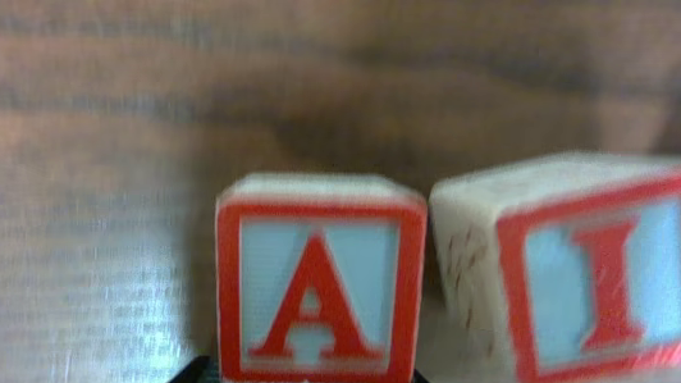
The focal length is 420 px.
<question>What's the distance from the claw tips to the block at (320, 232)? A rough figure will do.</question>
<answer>It measures 5 centimeters.</answer>
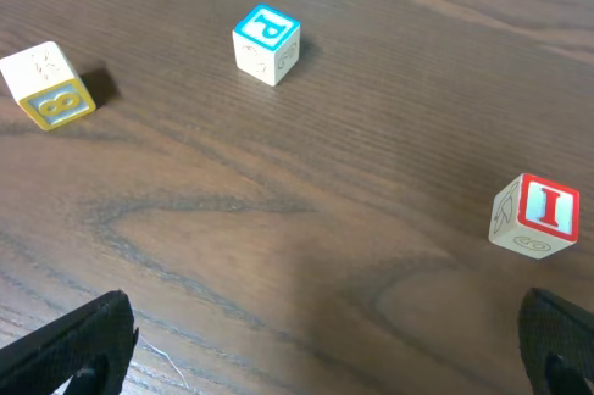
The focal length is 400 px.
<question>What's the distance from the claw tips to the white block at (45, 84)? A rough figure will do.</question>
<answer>It measures 19 centimeters.</answer>
